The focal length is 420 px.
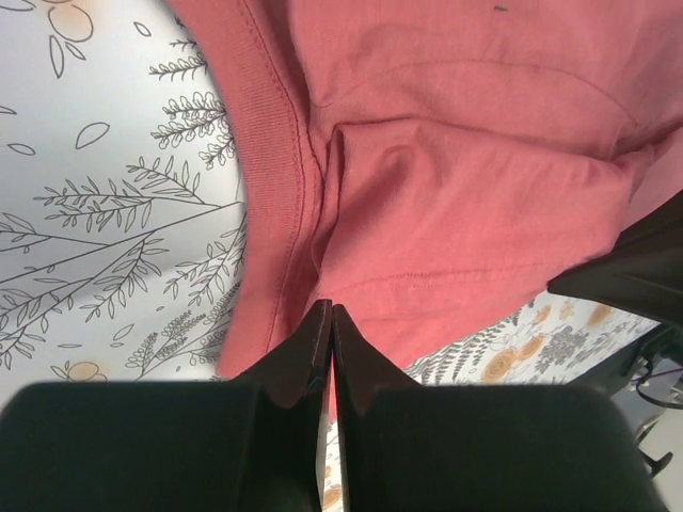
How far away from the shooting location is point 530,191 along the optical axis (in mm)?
209

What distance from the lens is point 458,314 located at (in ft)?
0.753

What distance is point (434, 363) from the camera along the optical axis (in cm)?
29.5

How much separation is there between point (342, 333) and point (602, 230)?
199 mm

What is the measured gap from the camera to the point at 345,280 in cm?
17.9

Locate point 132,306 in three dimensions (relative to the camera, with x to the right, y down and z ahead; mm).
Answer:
(-76, 18, 158)

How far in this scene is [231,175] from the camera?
0.151 metres

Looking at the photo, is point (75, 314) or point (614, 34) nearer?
point (75, 314)

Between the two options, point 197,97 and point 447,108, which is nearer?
point 197,97

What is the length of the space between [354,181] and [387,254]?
36 mm

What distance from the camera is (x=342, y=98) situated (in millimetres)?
146

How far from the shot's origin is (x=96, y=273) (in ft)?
0.473

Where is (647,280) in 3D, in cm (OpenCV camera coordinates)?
(18.3, 1.2, 24.0)

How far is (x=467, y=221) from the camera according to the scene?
0.651 ft

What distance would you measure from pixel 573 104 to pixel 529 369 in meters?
0.266

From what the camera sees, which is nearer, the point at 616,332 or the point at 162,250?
the point at 162,250

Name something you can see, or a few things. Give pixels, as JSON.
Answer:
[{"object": "ribbed band", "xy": [275, 149]}]

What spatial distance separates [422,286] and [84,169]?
0.483ft
